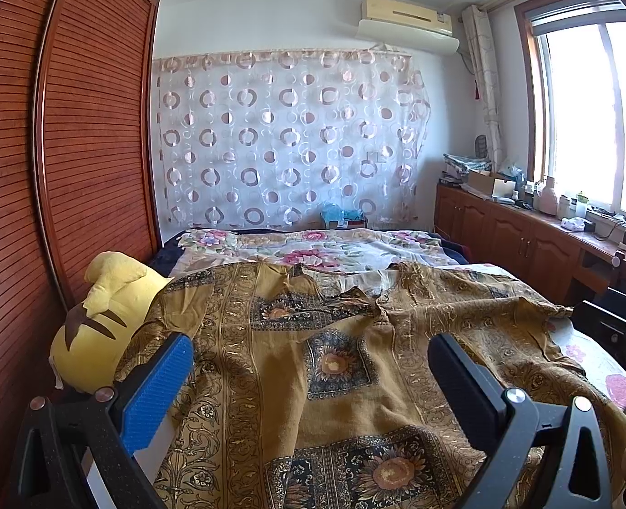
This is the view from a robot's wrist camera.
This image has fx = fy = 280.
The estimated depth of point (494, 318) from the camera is 13.6 in.
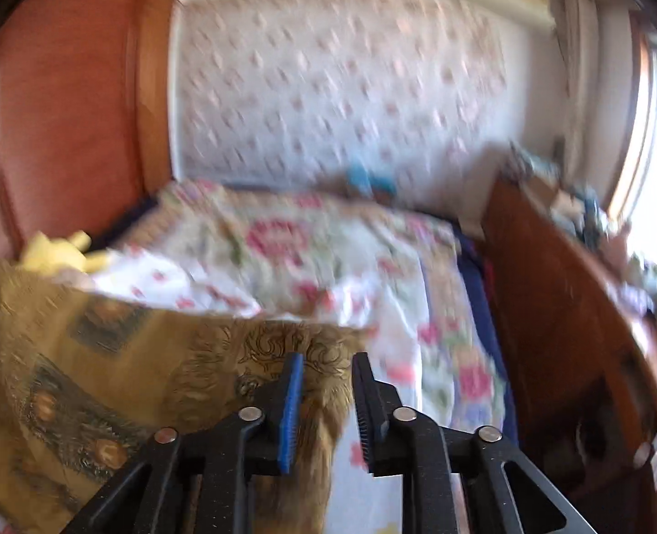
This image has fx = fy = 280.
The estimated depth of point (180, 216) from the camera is 42.5 in.
